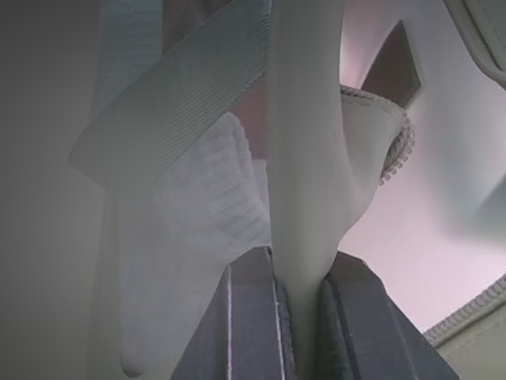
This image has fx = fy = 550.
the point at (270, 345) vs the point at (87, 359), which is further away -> The point at (87, 359), I'd say.
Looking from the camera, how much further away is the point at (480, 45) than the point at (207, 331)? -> About 5.8 cm.
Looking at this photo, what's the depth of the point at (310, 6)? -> About 7.8 cm.
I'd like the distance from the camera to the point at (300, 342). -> Roughly 7.6 cm from the viewpoint.
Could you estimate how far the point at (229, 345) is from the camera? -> Somewhere near 6.3 cm.
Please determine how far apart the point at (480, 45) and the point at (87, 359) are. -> About 14.8 cm apart.
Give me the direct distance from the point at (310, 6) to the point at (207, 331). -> My estimate is 4.6 cm.
